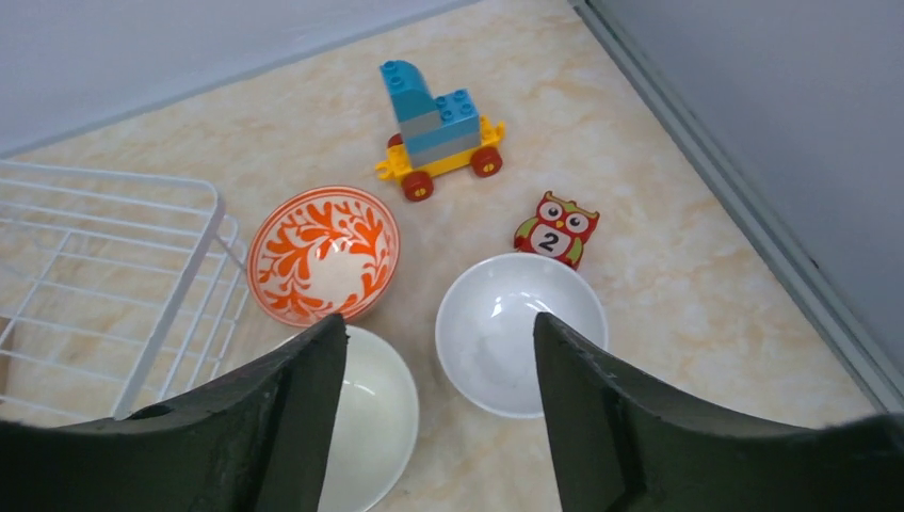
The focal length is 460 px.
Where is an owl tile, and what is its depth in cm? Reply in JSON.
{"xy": [558, 226], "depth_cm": 36.8}
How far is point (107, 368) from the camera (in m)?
0.375
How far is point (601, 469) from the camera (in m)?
0.086
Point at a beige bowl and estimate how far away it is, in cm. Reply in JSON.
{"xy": [374, 417], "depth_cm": 33.6}
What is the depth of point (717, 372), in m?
0.324
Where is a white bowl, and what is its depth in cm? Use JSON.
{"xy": [520, 334], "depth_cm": 35.0}
